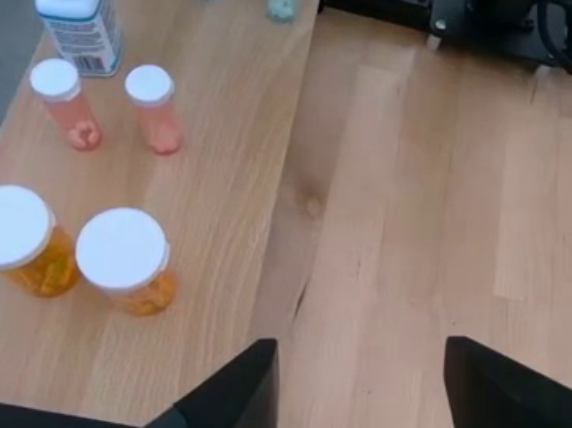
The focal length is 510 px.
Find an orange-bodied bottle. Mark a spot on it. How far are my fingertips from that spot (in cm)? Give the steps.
Where the fingertips would meet: at (374, 357), depth ≈ 10.9 cm
Orange-bodied bottle: at (54, 73), depth ≈ 29.8 cm
Ahead = object depth - fingertip depth = 29.8 - 10.9 = 18.9 cm
Right of the fingertips ≈ -17.0 cm
Down from the fingertips ≈ -13.4 cm
Total distance = √(ahead² + right² + down²) = √(18.9² + (-17.0)² + (-13.4)²) = 28.7 cm
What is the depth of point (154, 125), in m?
0.322
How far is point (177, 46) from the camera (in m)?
0.393
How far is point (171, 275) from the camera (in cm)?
31.1
